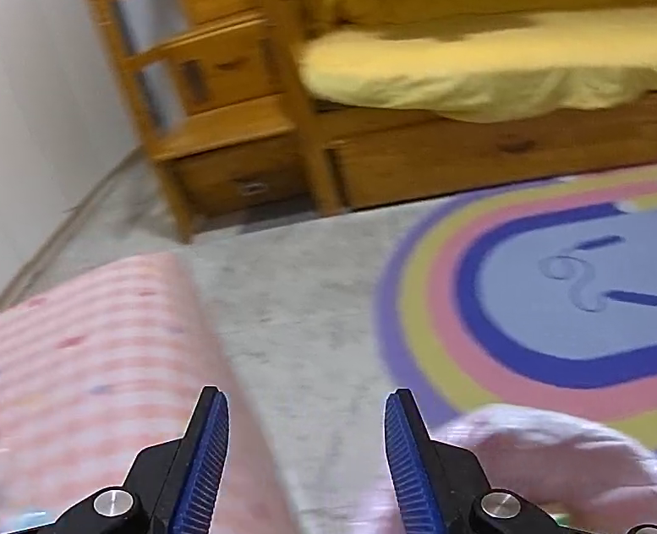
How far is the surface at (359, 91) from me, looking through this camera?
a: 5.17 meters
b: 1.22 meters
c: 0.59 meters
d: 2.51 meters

b

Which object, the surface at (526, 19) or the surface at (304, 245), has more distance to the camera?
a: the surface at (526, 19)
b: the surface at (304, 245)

a

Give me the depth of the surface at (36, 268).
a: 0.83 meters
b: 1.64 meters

b

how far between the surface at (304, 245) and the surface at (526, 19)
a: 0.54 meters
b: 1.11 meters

b

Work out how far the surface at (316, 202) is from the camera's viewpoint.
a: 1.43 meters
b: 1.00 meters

a

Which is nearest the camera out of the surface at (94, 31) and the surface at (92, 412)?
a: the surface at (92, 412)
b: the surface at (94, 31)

a

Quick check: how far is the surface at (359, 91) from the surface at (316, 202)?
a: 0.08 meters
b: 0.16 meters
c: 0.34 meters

c

